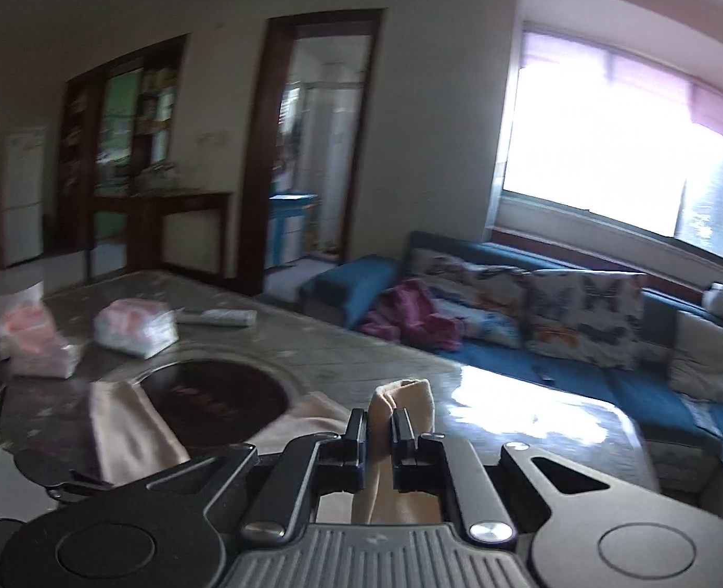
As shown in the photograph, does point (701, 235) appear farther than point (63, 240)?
No

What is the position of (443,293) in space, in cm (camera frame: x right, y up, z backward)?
(41.2, 0.5, -192.1)

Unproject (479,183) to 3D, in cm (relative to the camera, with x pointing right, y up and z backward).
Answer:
(65.5, 62.8, -204.8)

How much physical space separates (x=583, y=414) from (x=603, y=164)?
257.4cm

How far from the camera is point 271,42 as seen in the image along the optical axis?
7.478 feet

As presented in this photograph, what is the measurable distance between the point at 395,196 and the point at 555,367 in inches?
51.44

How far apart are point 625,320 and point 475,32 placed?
70.52 inches

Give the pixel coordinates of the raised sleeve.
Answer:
(403, 397)

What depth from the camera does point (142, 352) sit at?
1.773 ft

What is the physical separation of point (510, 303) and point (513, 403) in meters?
1.368

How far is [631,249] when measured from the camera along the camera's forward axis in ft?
7.528

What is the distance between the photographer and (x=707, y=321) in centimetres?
146.5

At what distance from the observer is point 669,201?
2193mm

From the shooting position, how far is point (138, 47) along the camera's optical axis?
8.867ft

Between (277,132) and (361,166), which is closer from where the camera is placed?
(361,166)

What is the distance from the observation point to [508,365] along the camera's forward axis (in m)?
1.513

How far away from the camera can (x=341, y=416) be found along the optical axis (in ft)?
1.561

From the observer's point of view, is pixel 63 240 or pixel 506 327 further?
pixel 63 240
